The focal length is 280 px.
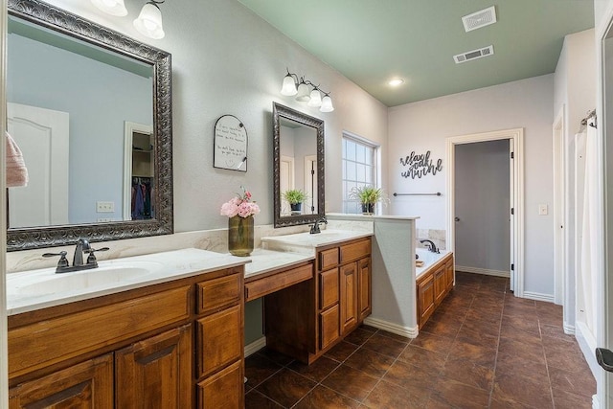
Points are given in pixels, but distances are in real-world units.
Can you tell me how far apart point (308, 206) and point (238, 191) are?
2.78 ft

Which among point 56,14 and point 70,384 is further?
point 56,14

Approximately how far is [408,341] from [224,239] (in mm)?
1756

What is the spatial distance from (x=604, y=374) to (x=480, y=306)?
7.52 ft

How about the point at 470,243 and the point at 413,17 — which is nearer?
the point at 413,17

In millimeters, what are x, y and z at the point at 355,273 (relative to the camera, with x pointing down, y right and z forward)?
(597, 427, 2439)

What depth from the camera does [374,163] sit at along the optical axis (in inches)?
165

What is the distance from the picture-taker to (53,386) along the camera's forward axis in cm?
85

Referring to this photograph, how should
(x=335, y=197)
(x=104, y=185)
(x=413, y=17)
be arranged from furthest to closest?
1. (x=335, y=197)
2. (x=413, y=17)
3. (x=104, y=185)

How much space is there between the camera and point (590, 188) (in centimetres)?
206

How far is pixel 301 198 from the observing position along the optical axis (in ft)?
8.72

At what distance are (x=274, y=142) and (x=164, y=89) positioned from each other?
36.2 inches

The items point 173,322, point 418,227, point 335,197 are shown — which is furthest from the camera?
point 418,227

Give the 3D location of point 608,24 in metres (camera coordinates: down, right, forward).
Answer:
(-0.63, 1.06, 0.99)

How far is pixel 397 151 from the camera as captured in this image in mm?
4332

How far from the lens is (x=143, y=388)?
105 centimetres

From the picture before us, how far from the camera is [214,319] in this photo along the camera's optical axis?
4.19 ft

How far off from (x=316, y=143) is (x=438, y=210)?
2199mm

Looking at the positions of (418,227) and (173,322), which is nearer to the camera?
(173,322)

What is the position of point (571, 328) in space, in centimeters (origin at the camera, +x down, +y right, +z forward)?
(109, 233, 248)

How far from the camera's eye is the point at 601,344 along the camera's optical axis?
1036mm

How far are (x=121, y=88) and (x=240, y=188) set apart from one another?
0.94 meters

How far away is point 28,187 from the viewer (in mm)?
1233
